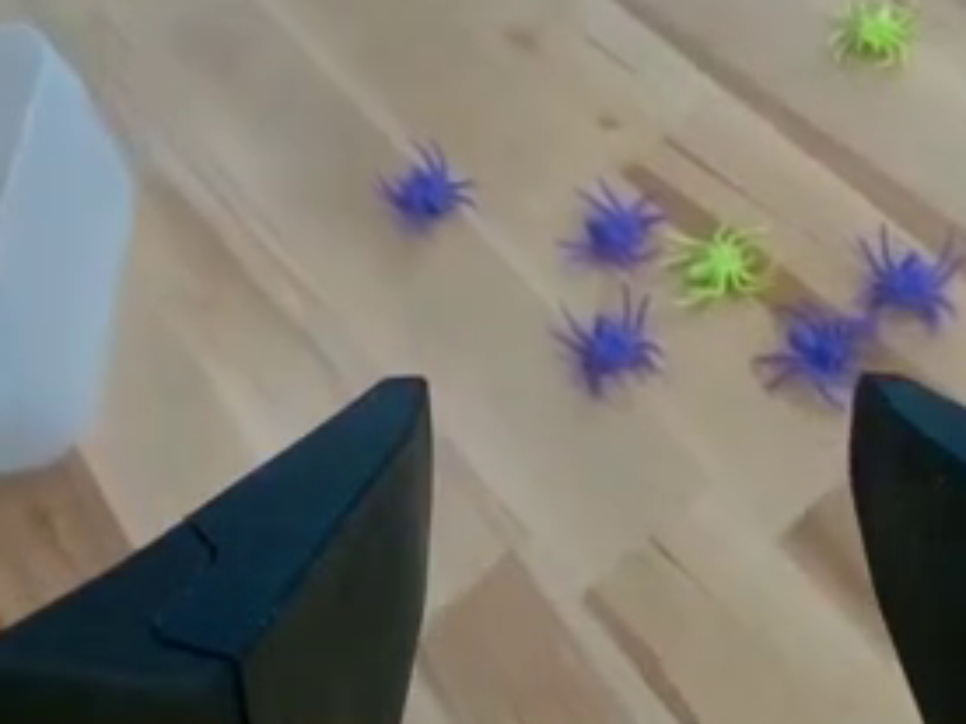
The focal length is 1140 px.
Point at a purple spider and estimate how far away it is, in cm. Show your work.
Pixel: (610, 348)
Endpoints: (570, 359), (650, 331)
Apparent span = √((650 - 570)² + (359 - 331)²) = 85 px
Physical span ≈ 2.4 cm
Distance = focal length × physical span / apparent span = 1140 × 2.4 / 85 = 32.2 cm
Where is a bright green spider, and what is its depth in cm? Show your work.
Pixel: (719, 264)
Endpoints: (678, 272), (764, 255)
Apparent span = √((764 - 678)² + (272 - 255)²) = 88 px
Physical span ≈ 2.5 cm
Distance = focal length × physical span / apparent span = 1140 × 2.5 / 88 = 32.4 cm
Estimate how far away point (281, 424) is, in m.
0.331
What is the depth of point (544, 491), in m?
0.304
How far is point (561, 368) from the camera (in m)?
0.320
